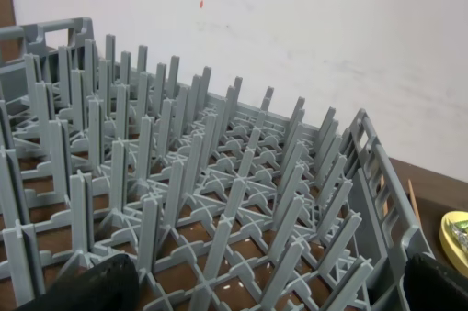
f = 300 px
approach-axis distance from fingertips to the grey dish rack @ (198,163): 21.2cm
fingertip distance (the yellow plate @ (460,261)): 38.2cm
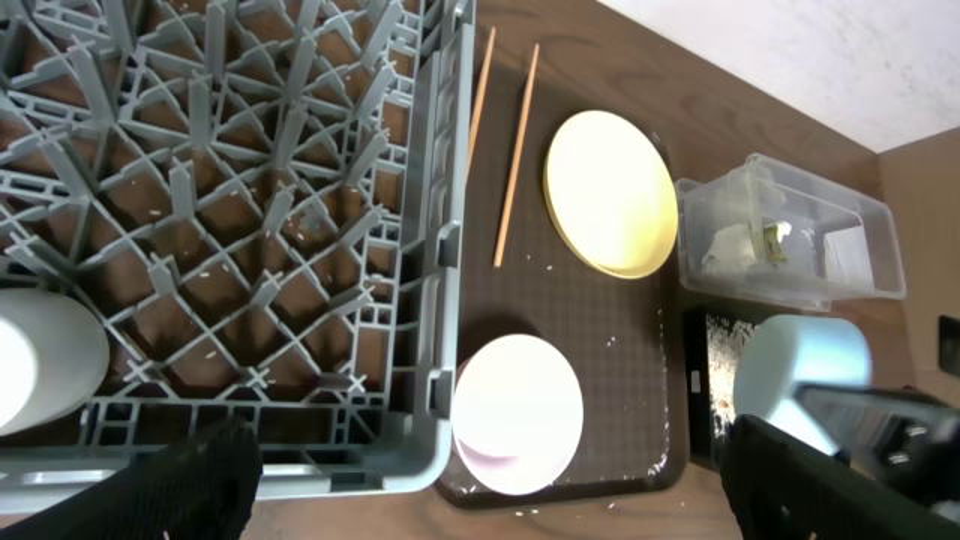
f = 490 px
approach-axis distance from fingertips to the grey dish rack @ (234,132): 28.5cm
